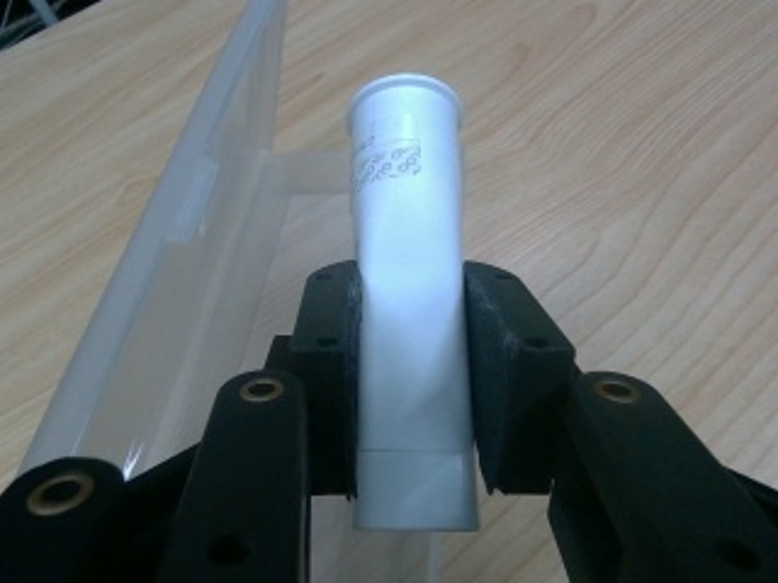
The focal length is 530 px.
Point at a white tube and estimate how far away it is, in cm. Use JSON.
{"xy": [414, 467], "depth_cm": 8.4}
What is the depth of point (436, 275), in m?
0.094
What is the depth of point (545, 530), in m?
0.131
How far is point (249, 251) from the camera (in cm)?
18.9
